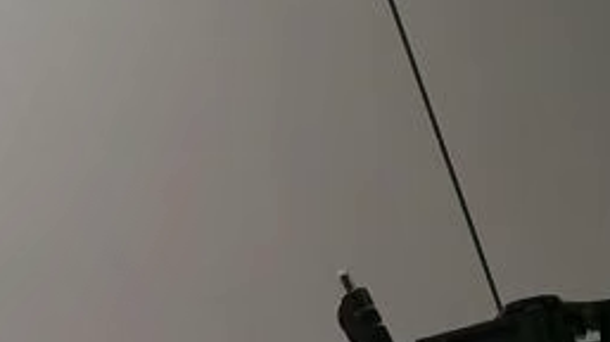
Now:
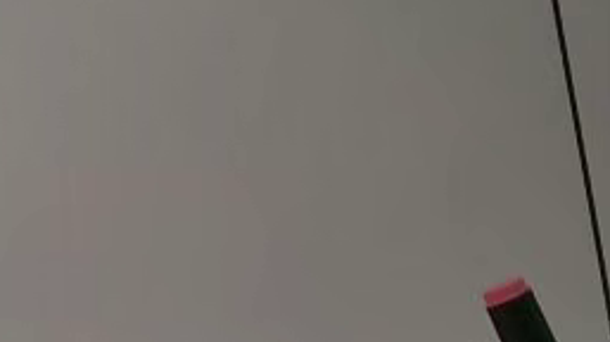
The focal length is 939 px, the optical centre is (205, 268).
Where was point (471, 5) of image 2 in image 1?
[427, 321]
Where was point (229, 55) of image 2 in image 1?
out of view
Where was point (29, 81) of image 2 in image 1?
out of view
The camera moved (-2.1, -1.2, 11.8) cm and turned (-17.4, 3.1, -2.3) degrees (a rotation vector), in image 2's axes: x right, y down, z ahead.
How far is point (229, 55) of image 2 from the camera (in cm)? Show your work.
Match in image 1: out of view, so can't triangulate
Depth by eye ≈ 39.5 cm
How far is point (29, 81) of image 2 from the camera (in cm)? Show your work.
Match in image 1: out of view, so can't triangulate
Depth by eye ≈ 35.8 cm
